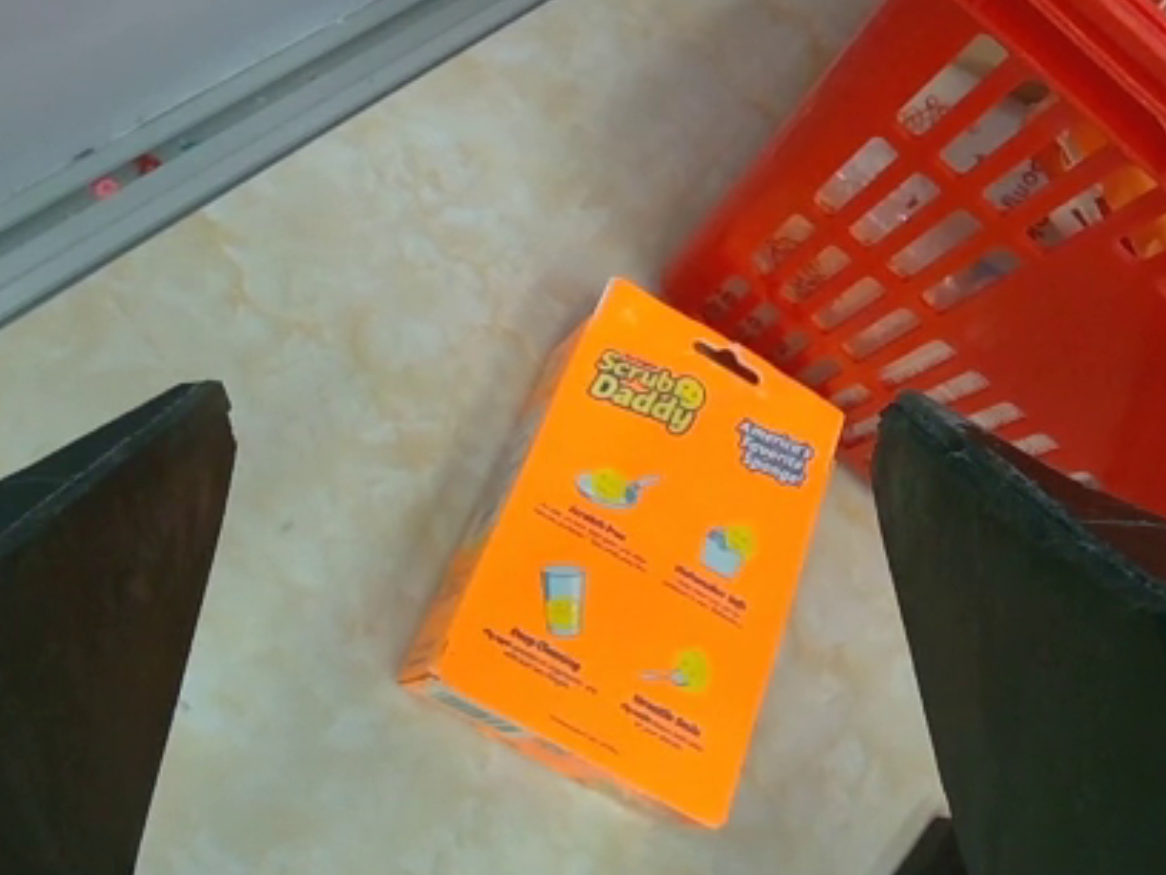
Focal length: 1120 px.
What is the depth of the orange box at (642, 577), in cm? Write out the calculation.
True size ≈ 15.2 cm
Edge pixels: (551, 764), (751, 358)
Apparent size = √((751 − 551)² + (764 − 358)²) = 453 px
Distance = focal length × true size / apparent size = 1120 × 15.2 / 453 = 37.6 cm
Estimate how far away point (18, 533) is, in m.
0.096
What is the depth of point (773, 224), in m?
0.360
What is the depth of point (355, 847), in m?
0.335
